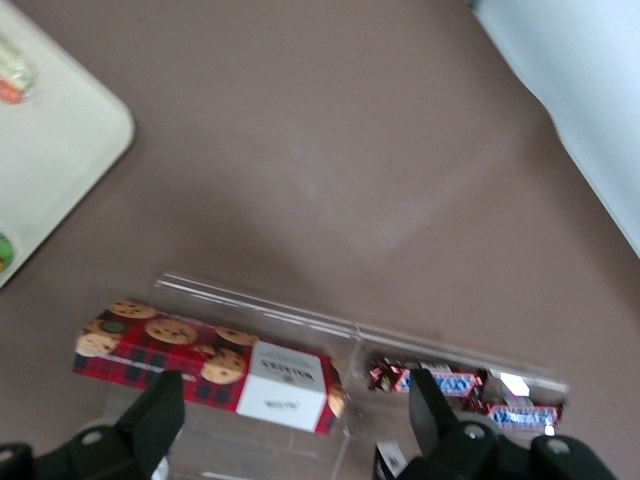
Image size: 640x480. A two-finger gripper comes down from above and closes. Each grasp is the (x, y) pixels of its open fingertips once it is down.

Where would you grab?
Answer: [[377, 398], [385, 335]]

